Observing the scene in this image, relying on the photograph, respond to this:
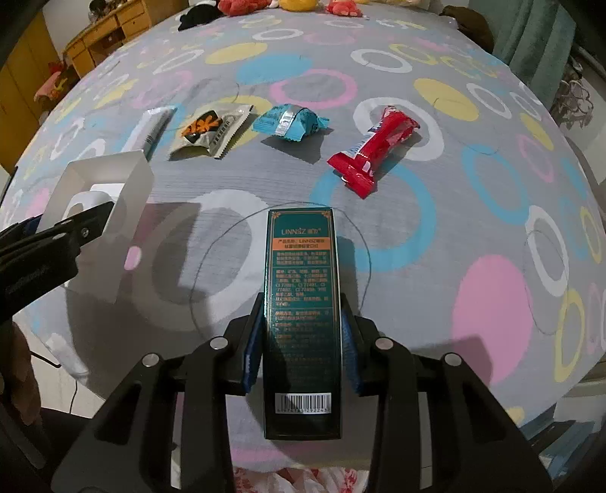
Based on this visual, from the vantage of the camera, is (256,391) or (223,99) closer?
(256,391)

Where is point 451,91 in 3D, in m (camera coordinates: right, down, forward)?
(0.232, -0.238, 0.252)

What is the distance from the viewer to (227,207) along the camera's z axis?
0.537ft

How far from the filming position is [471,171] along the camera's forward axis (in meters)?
0.184

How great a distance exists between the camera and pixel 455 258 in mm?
147

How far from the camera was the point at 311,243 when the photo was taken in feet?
0.377

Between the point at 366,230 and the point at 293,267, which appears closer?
the point at 293,267

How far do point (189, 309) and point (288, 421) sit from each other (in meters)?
0.091

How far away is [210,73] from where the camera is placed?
0.857 ft

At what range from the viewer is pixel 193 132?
0.182 metres

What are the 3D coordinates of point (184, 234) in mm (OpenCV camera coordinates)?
(-87, -7, 154)

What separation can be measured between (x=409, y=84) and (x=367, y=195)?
22.9cm

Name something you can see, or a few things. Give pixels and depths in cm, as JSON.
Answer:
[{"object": "dark green carton", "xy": [301, 273], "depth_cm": 10.8}]

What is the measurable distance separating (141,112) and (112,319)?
0.276m

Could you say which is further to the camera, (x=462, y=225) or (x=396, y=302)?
(x=462, y=225)

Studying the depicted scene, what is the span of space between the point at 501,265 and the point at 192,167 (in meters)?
0.280

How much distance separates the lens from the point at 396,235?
0.155 meters

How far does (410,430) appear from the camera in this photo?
0.038 meters
